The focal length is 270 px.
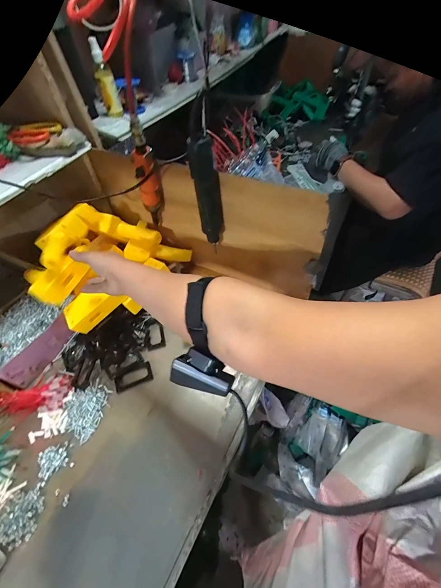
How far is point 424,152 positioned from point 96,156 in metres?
0.758

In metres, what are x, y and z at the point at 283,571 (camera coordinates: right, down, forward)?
(0.103, 0.457, 0.437)

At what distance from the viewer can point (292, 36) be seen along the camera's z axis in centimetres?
172.1

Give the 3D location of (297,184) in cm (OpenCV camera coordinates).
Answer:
(28.2, -40.3, 97.5)

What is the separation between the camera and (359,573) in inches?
11.22

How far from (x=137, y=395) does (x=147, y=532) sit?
0.208 metres

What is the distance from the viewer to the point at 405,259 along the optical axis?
3.772 ft

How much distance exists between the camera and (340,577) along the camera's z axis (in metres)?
0.330

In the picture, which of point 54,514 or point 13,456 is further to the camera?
point 13,456

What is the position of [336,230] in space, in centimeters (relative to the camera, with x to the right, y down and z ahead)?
(47.1, -25.9, 107.8)

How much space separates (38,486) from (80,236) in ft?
1.551

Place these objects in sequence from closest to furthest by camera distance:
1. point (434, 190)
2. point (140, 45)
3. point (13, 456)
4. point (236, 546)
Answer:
point (13, 456)
point (434, 190)
point (140, 45)
point (236, 546)

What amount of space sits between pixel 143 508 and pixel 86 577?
0.101 metres

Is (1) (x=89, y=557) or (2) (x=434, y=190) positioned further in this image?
(2) (x=434, y=190)

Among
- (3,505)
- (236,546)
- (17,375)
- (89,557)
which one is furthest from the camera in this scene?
(236,546)

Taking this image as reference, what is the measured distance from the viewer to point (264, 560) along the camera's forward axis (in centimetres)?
53.3

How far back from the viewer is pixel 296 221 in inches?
18.61

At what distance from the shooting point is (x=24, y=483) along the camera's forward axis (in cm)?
44.3

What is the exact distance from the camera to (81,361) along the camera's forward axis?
575 mm

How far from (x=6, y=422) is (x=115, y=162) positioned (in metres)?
0.591

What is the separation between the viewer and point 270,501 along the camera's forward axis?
1005 millimetres

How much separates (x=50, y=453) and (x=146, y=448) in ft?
0.564

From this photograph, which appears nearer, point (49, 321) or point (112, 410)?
point (112, 410)
